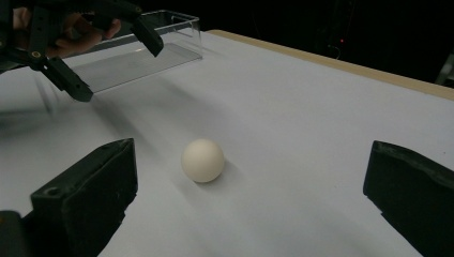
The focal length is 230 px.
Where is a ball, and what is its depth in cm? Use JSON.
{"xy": [202, 160], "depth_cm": 19.9}
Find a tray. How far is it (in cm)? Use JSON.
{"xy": [177, 55], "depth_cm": 49.2}
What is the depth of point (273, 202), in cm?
20.1
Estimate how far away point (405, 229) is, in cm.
7.4
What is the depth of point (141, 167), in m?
0.242
